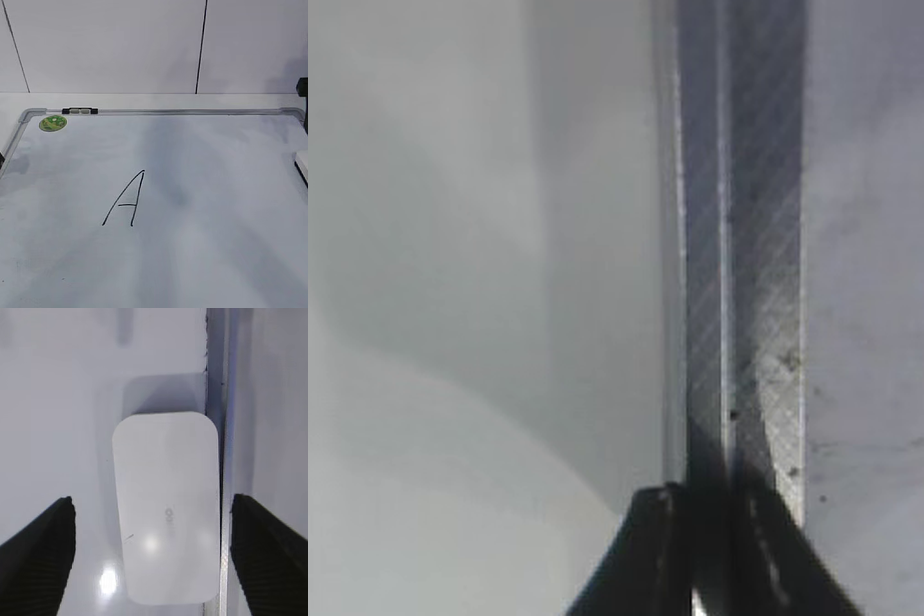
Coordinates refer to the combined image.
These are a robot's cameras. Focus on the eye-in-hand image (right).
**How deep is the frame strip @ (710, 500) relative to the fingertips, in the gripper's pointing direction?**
0.8 centimeters

